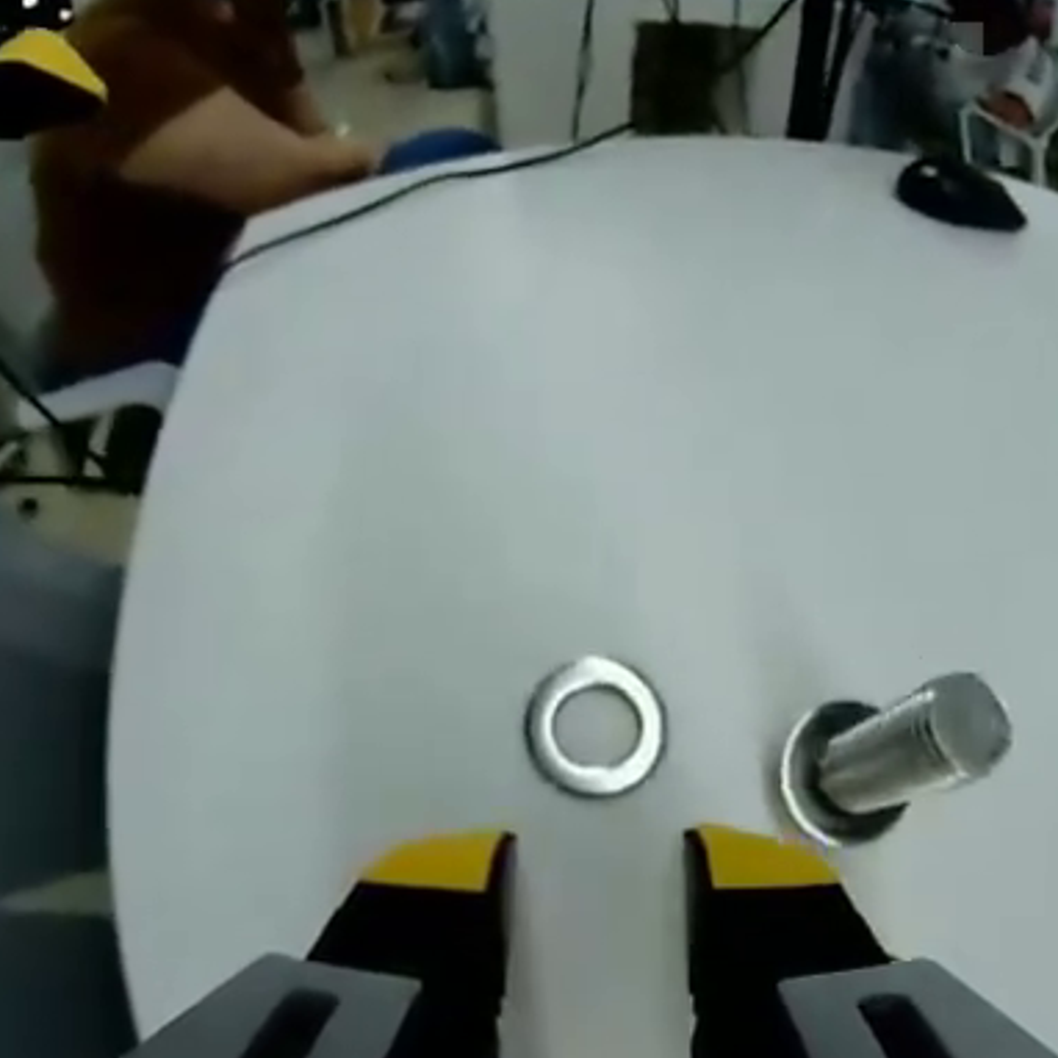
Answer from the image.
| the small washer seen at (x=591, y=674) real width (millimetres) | 35 |
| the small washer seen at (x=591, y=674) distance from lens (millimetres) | 153 |
